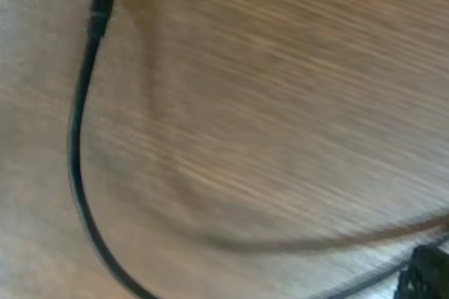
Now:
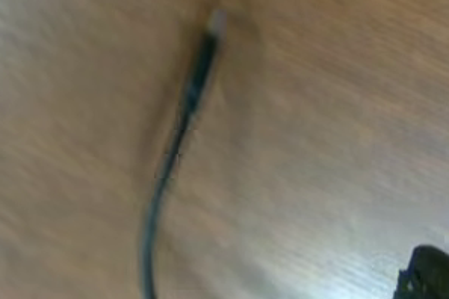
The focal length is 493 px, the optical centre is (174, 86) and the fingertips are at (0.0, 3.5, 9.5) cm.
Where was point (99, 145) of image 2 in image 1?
[38, 78]
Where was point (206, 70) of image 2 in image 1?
out of view
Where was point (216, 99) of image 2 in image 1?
[127, 24]
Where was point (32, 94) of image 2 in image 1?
out of view
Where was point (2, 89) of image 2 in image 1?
out of view
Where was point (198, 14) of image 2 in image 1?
out of view
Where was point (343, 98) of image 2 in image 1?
[234, 10]
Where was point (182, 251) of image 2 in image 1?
[117, 168]
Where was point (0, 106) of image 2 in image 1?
out of view
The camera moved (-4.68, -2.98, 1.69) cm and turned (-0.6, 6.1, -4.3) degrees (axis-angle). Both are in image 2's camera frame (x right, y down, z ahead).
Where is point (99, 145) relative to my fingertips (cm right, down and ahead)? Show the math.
In image 1: (38, 78)
Lens distortion: small
Corrected for the turn = (38, 78) rotated by (0.6, -6.1, 4.3) degrees = (-19, 60)
Shift in x = -19 − 99 = -118 px
Pixels from centre = -19 − 174 = -193 px
Depth = (focal length × move right − pixels from centre × move ahead) ÷ shift = (493 × (-4.68) − (-193) × 1.69) ÷ (-118) = (-2307.24 − (-326.17)) ÷ (-118) = -1981.07 ÷ (-118) = 16.8 cm
Right of the camera = (x − centre x) × depth ÷ focal length = (99 − 174) × 16.8 ÷ 493 = -2.6 cm
Down from the camera = (y − centre y) × depth ÷ focal length = (145 − 86) × 16.8 ÷ 493 = 2.0 cm
Offset = (right, down, depth) − fingertips = (-2.6, 2.0, 16.8) − (0.0, 3.5, 9.5) = (-2.6, -1.5, 7.3) cm
Would closing now pinch that exact spot? no
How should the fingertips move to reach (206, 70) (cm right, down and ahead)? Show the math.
In image 1: out of view, so can't triangulate
Depth ≈ 15.5 cm
Right of the camera = (x − centre x) × depth ÷ focal length = (206 − 174) × 15.5 ÷ 493 = 1.0 cm
Down from the camera = (y − centre y) × depth ÷ focal length = (70 − 86) × 15.5 ÷ 493 = -0.5 cm
Offset = (right, down, depth) − fingertips = (1.0, -0.5, 15.5) − (0.0, 3.5, 9.5) = (1.0, -4.0, 6.0) cm
Would closing now pinch that exact spot? no
